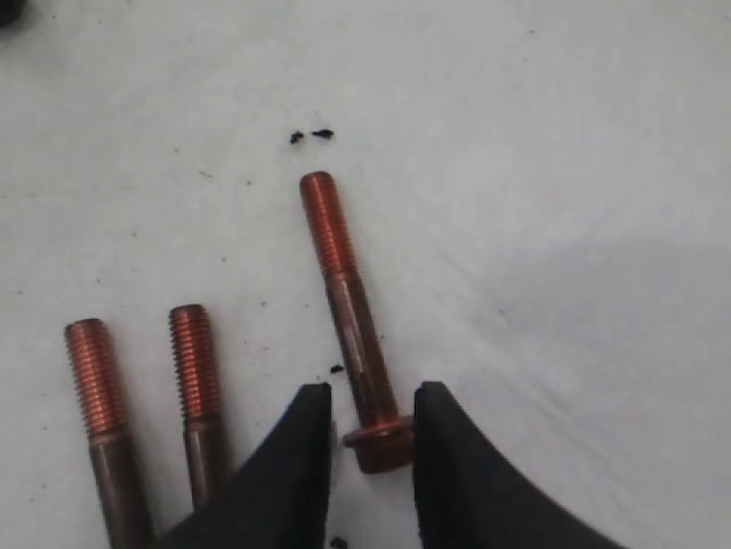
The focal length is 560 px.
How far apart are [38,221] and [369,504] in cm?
11.1

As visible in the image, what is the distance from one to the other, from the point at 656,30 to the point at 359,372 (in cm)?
12.9

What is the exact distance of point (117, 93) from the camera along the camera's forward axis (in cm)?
15.0

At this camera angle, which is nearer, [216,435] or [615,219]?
[216,435]

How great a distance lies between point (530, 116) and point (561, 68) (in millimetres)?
17

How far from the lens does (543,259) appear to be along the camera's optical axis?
15.4 centimetres

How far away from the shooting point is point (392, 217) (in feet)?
0.498

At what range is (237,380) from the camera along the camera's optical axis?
144 millimetres

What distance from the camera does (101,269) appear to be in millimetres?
145

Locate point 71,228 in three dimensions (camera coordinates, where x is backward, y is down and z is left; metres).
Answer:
(-0.146, -0.005, 0.080)

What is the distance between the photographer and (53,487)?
0.138 metres

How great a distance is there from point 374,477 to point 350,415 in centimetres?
1.7

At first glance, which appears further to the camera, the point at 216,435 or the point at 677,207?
the point at 677,207

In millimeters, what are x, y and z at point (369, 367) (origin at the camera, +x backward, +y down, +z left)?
(-136, 29, 3)

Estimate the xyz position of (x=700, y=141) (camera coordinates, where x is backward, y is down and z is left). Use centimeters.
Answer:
(-16.0, -3.0, -9.1)

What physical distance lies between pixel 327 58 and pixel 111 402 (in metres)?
0.104

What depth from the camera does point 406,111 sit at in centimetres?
15.5

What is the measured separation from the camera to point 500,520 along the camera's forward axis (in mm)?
68

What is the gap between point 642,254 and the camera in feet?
0.511

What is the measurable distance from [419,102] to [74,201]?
95mm
